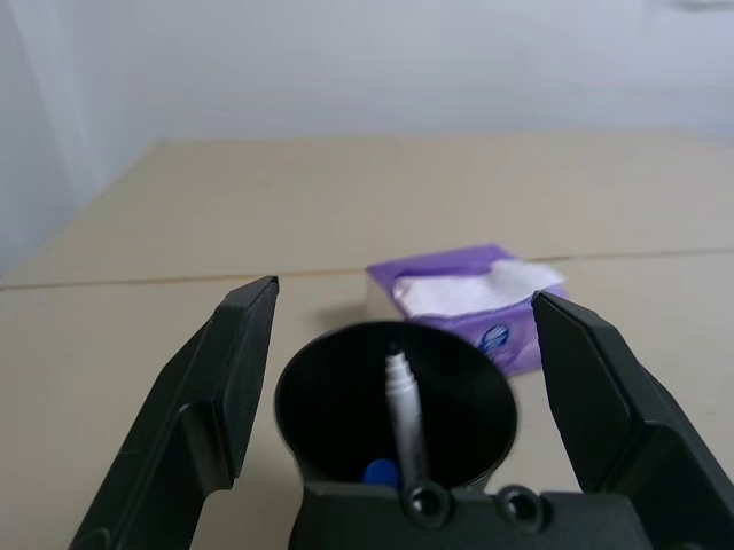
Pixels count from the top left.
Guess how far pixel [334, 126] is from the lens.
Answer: Roughly 90.1 centimeters.
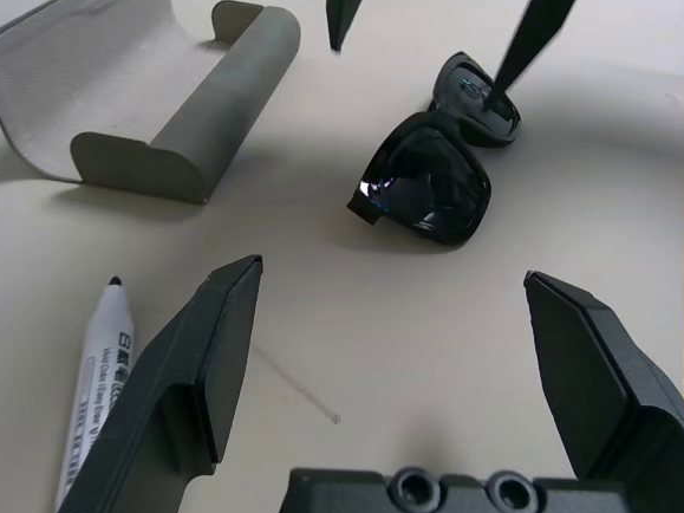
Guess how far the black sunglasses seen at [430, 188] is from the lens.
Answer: Roughly 19.7 centimeters.
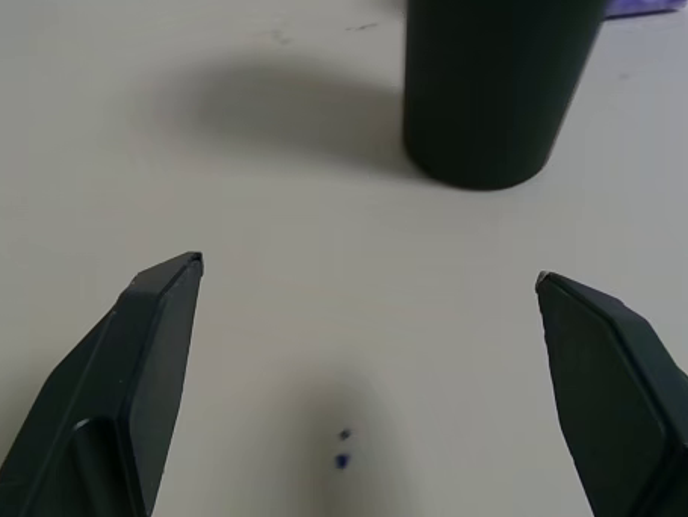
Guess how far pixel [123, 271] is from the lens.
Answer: Roughly 21.2 centimeters.
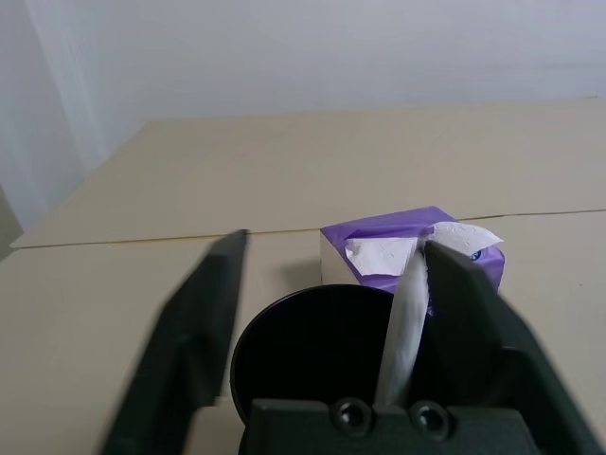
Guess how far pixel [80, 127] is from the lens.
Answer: Roughly 94.0 centimeters.
